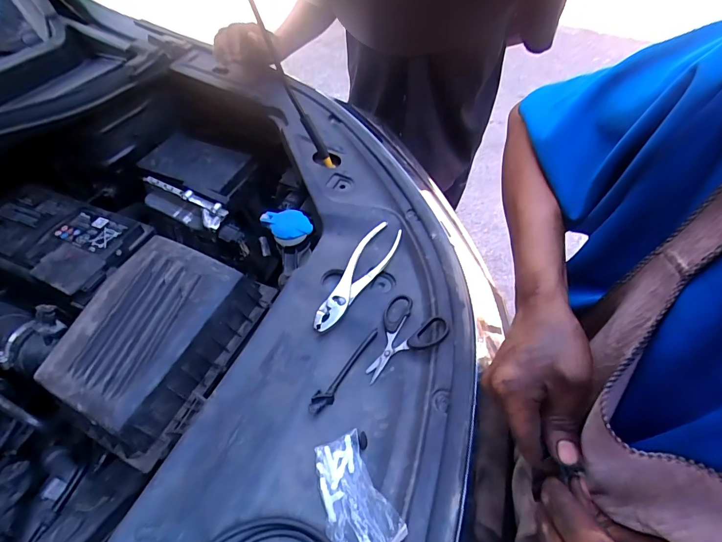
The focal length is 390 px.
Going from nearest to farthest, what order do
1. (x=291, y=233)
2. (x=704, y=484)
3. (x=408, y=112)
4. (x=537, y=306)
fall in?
(x=704, y=484) < (x=537, y=306) < (x=291, y=233) < (x=408, y=112)

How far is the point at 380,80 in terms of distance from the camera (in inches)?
27.97

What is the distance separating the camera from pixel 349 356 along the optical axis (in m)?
0.47

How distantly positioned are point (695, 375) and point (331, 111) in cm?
64.4

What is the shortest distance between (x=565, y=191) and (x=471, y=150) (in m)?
0.67

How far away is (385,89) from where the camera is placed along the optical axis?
2.437 feet

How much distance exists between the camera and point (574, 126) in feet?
1.12

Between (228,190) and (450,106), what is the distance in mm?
501

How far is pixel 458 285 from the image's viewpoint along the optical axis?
1.606 feet

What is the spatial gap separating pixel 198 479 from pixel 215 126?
2.141 ft

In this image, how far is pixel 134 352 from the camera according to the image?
0.51 meters

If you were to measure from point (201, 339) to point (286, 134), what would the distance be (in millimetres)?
377

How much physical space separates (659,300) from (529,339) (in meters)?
0.09

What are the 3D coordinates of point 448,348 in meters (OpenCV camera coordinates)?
(0.100, 0.089, 0.447)

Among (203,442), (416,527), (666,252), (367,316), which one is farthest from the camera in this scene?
(367,316)

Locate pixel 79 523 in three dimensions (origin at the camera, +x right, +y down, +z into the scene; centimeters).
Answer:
(-34.2, 30.7, 47.6)

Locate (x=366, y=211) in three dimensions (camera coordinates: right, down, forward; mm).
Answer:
(9, -91, 593)

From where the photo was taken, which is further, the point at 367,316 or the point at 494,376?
the point at 367,316

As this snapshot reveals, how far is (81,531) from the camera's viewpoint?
46.8 cm

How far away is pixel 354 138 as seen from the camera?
684 mm

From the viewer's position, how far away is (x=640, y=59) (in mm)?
297

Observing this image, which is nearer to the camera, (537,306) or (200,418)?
(537,306)

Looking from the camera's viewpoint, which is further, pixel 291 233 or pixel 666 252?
pixel 291 233
